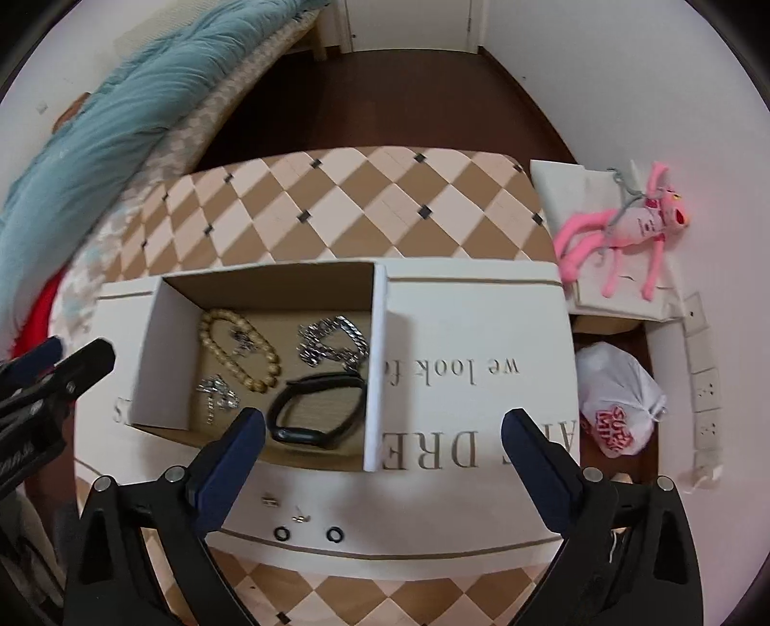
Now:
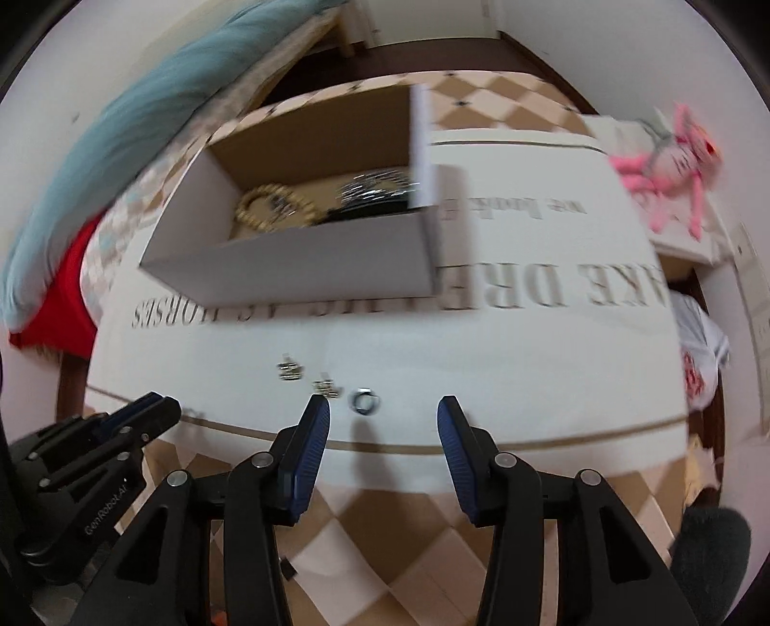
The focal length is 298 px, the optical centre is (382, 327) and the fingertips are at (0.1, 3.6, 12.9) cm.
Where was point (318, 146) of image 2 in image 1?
[278, 294]
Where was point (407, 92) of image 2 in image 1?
[370, 271]
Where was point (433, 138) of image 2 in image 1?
[391, 272]
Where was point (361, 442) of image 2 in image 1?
[321, 549]
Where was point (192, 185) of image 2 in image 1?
[158, 327]
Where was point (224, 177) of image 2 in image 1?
[185, 304]
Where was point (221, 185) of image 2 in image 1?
[184, 313]
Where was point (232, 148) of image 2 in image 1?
[191, 281]
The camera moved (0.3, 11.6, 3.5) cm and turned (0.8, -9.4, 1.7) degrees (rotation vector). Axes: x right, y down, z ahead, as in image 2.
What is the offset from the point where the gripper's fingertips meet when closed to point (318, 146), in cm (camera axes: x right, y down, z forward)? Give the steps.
Same point in image 1: (278, 294)
Lens distortion: too large to triangulate
Depth by eye ≈ 19.0 cm
Right of the camera ≈ -4.8 cm
Down from the camera ≈ -13.6 cm
From the fingertips = (right, down, depth) - fingertips = (-4.8, -13.6, 19.0) - (0.1, 3.6, 12.9) = (-4.9, -17.2, 6.1) cm
If I closed now, would that point be between the fingertips? no
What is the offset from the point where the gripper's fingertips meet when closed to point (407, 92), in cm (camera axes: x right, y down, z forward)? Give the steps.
Same point in image 1: (370, 271)
Lens distortion: too large to triangulate
Depth by eye ≈ 14.5 cm
Right of the camera ≈ 1.6 cm
Down from the camera ≈ -15.0 cm
From the fingertips = (right, down, depth) - fingertips = (1.6, -15.0, 14.5) - (0.1, 3.6, 12.9) = (1.5, -18.6, 1.6) cm
If I closed now, would that point be between the fingertips? no
